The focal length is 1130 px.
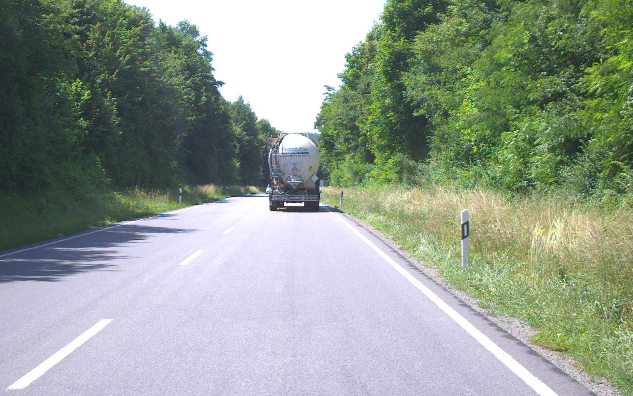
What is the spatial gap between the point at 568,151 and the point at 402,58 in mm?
31660

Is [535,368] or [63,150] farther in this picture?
[63,150]

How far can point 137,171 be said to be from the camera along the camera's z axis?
71.8 meters

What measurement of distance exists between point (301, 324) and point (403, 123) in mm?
53768

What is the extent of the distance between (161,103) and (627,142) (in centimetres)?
5431

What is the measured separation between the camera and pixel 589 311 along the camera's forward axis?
12.4m

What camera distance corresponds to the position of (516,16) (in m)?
40.0

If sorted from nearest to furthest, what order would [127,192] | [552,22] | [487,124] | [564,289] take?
[564,289] → [552,22] → [487,124] → [127,192]

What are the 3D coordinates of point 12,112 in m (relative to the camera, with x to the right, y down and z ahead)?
(-11.41, -3.06, 42.62)

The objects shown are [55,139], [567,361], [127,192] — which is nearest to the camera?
[567,361]

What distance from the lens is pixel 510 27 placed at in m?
37.8

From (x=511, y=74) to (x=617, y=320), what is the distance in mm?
23585

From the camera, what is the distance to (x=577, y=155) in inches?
1179

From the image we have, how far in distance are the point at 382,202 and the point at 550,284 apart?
29581 millimetres

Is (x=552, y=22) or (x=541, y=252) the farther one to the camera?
(x=552, y=22)

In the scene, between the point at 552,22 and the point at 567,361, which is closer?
the point at 567,361

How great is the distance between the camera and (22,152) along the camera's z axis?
42169 mm

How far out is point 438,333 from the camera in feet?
36.9

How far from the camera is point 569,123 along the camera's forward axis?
24.7 metres

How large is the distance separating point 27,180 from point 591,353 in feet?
118

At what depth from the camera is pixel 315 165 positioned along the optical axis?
5396 cm

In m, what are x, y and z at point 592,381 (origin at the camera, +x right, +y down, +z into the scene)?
(2.20, 1.47, 8.95)

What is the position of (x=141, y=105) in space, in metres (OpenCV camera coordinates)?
(-11.40, -5.78, 74.69)
